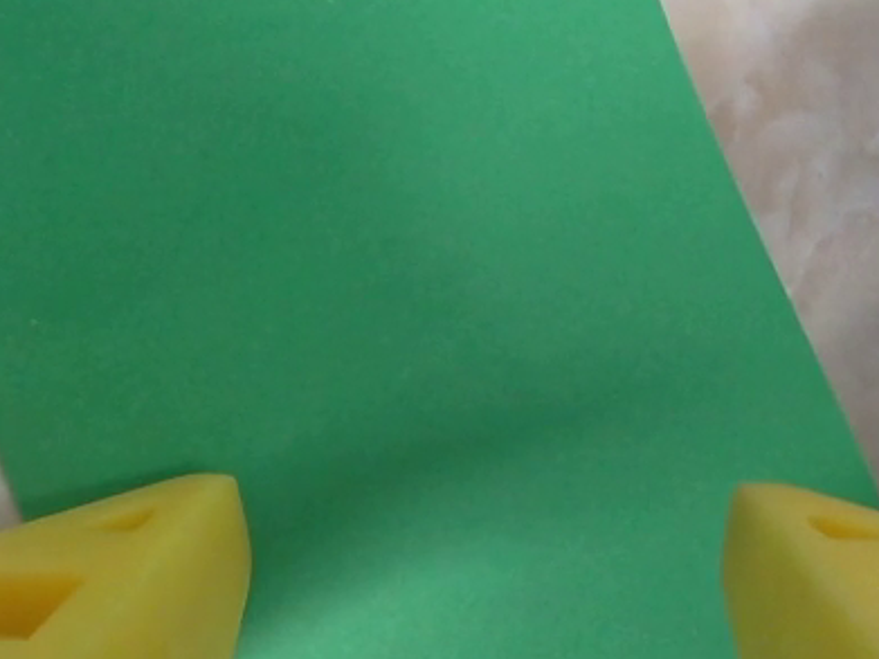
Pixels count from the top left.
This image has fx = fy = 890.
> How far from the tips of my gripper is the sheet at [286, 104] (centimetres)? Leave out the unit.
4.9
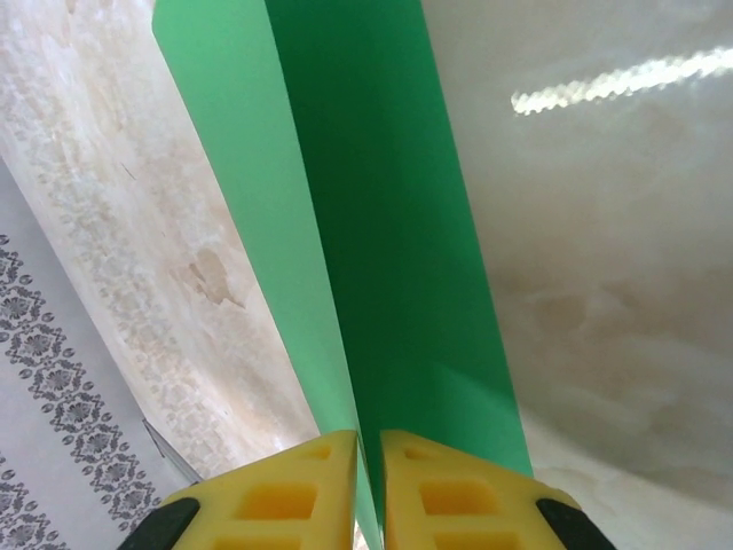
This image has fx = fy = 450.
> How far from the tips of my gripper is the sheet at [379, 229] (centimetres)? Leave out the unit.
4.6
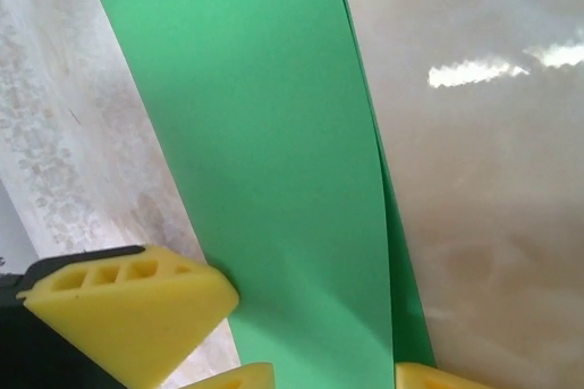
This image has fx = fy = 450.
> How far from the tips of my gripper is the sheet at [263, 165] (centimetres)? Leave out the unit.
5.2
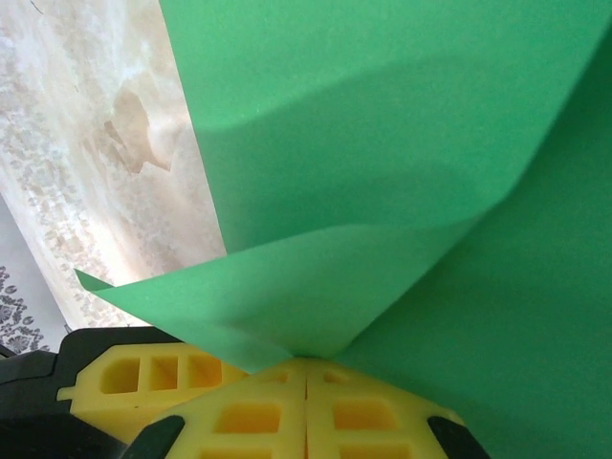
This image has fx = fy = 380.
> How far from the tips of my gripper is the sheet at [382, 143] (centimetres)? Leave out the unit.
6.0
